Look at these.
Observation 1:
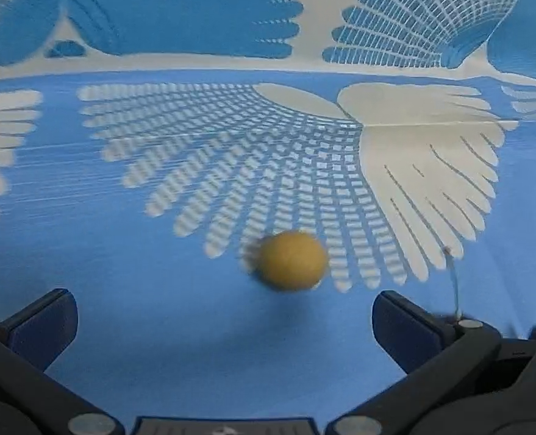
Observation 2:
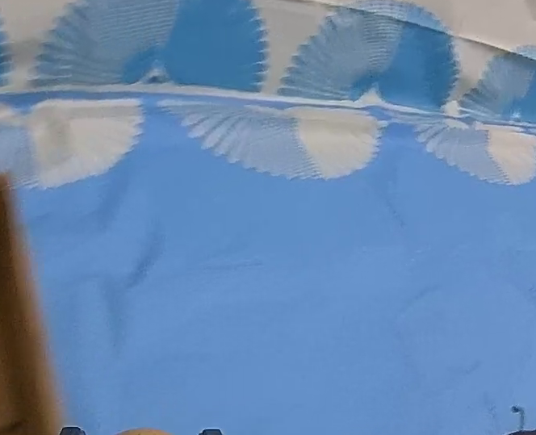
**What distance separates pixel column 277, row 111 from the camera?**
72.0cm.

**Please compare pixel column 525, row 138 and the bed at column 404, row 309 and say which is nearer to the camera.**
The bed at column 404, row 309.

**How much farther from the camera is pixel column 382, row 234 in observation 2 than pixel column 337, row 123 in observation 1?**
36.4cm.

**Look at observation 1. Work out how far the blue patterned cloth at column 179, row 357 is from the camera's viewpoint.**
17.6cm.

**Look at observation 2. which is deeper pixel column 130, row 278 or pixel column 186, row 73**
Pixel column 186, row 73.

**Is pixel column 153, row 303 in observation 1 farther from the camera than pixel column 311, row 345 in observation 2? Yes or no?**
No.

